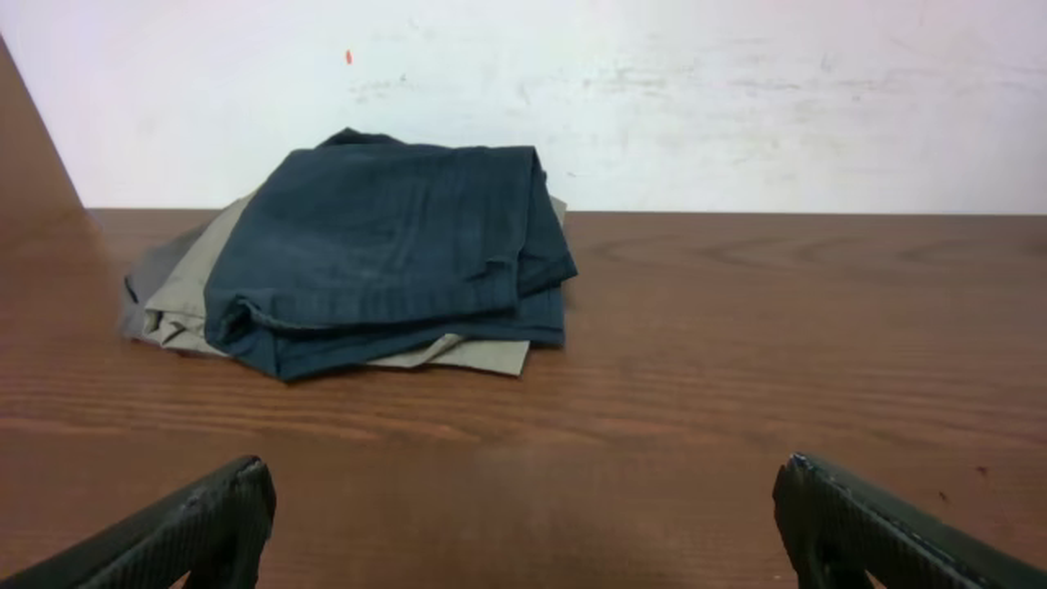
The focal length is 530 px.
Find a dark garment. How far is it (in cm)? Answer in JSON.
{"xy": [395, 251], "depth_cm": 38.7}
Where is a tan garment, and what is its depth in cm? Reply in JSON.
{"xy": [175, 311], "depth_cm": 38.8}
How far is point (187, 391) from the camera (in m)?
0.354
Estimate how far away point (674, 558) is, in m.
0.255
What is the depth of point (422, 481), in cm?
29.3
